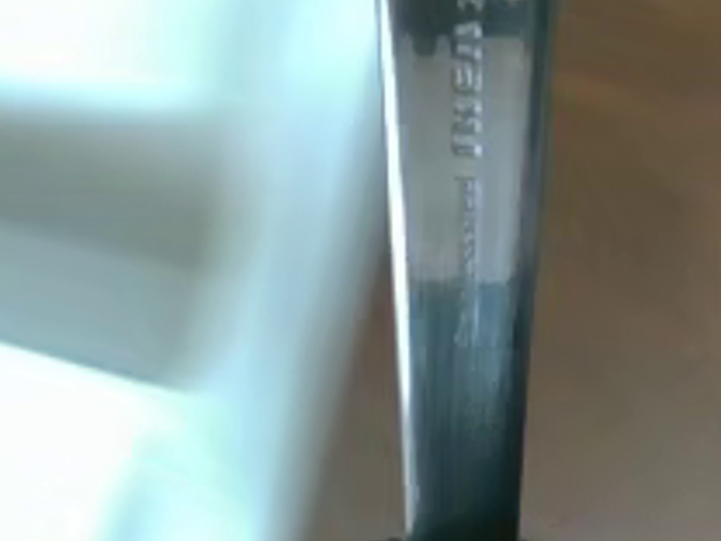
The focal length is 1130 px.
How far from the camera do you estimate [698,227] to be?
8.50 inches

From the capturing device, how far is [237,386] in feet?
0.75

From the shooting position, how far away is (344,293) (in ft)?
0.73

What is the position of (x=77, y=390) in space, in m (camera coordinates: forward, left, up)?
(0.230, 0.055, -0.023)

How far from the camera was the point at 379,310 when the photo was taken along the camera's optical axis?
0.22m

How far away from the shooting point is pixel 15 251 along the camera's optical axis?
228 millimetres

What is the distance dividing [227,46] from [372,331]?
2.46 inches

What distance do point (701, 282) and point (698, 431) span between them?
0.097 ft

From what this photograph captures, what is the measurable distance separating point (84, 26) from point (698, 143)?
0.12 m

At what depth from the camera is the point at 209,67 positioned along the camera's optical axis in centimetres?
22.1

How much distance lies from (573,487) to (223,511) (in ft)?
0.23

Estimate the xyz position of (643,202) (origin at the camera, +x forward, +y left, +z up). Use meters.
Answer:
(0.216, -0.056, 0.013)

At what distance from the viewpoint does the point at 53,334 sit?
0.752ft

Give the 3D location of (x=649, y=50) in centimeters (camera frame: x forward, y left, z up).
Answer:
(21.3, -5.7, 4.3)

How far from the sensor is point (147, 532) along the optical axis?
232 mm

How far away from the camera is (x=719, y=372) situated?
21.8 cm
